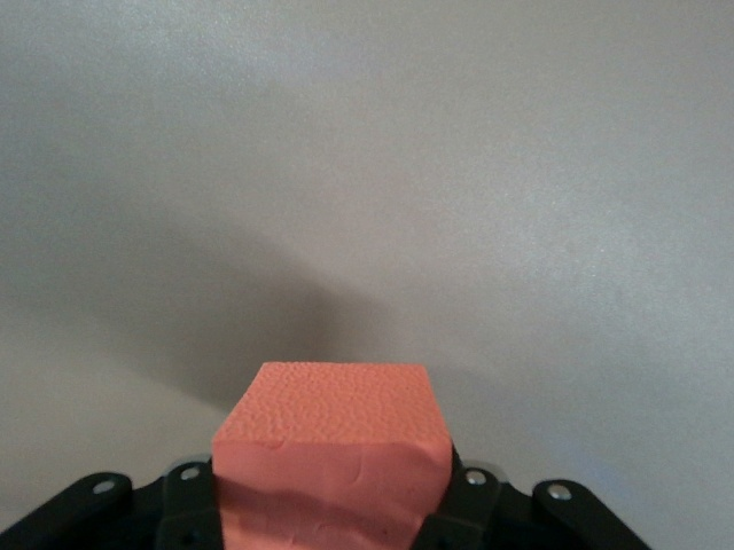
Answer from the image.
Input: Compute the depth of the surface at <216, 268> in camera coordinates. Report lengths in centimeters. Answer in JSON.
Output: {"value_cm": 21.1}
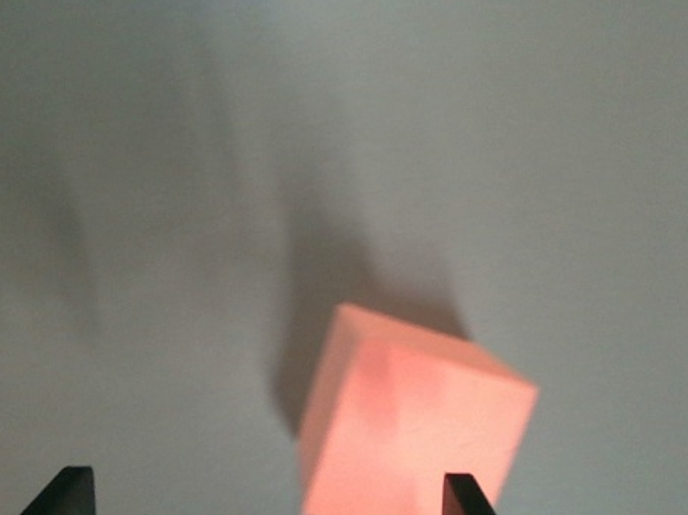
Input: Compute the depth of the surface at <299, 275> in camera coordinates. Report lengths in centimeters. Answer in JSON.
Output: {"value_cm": 23.4}
